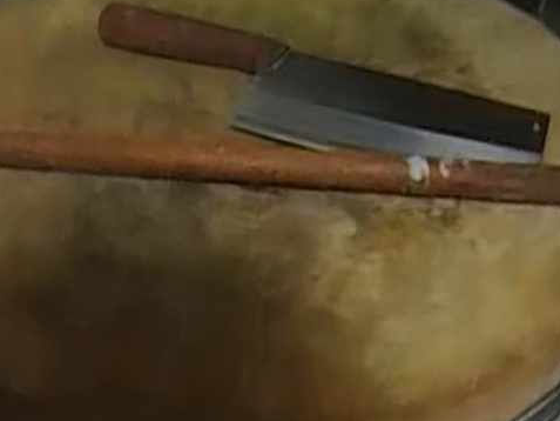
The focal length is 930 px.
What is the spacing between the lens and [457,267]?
0.495 meters

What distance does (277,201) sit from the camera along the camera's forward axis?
52.5 centimetres

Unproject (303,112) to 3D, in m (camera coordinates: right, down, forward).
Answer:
(0.015, -0.062, 0.582)

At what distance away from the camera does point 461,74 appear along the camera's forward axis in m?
0.617

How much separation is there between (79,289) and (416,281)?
0.176 metres

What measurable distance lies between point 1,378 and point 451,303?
0.744 feet

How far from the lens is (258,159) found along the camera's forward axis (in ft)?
1.802

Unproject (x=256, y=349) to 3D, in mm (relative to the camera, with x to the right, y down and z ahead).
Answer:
(-11, 68, 451)

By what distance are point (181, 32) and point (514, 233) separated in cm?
26.2

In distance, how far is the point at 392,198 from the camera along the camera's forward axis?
52.9cm

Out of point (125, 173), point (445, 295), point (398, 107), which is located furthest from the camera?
point (398, 107)

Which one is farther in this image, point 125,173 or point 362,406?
point 125,173

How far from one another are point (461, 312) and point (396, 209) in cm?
7.9

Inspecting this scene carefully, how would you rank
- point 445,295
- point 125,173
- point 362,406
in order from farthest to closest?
point 125,173 > point 445,295 > point 362,406

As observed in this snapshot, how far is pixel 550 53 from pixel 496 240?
0.564 ft

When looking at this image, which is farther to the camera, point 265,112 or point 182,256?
point 265,112

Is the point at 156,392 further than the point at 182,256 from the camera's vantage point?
No

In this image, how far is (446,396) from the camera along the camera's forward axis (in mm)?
429

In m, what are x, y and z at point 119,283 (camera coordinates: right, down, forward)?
(-0.084, 0.038, 0.482)

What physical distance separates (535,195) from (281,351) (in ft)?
0.582

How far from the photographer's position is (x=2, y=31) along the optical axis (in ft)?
2.061

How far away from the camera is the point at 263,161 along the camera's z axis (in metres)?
0.548

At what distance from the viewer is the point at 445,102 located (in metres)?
0.598
